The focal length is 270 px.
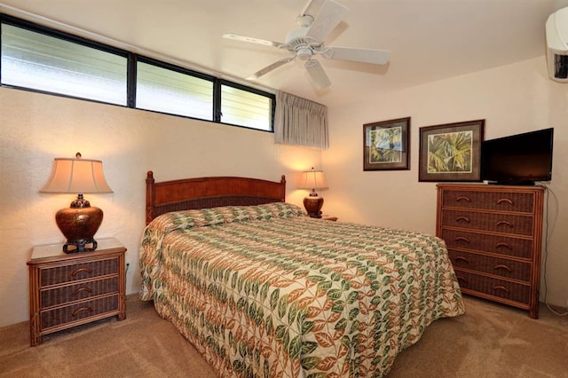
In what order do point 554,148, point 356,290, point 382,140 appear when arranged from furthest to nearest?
point 382,140
point 554,148
point 356,290

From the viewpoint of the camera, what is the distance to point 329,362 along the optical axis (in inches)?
45.3

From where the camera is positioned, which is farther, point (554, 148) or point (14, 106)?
point (554, 148)

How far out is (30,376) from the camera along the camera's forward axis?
64.7 inches

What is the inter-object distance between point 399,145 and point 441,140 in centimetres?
53

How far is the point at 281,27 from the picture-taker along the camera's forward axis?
2305 mm

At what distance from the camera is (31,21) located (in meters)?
2.27

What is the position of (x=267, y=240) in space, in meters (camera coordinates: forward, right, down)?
(2.10, -0.13, 0.40)

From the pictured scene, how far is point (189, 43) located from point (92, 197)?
172 cm

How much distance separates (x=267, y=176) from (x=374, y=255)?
2.51 m

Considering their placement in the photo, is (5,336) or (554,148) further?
(554,148)

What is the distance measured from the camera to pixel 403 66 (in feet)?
9.98

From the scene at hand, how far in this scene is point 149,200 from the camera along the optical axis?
111 inches

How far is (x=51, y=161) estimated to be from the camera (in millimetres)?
2340

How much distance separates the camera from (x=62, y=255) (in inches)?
80.7

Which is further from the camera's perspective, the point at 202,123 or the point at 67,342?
the point at 202,123

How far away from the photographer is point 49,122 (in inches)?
91.6

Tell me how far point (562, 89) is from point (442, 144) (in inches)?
44.9

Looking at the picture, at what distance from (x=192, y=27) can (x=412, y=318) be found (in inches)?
113

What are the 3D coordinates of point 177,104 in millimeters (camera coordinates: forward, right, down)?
(3148, -1236, -979)

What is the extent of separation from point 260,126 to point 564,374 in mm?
3726

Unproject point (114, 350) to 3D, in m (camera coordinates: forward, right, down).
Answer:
(1.91, -1.19, 1.14)

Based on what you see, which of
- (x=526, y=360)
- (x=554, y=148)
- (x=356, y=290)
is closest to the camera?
(x=356, y=290)
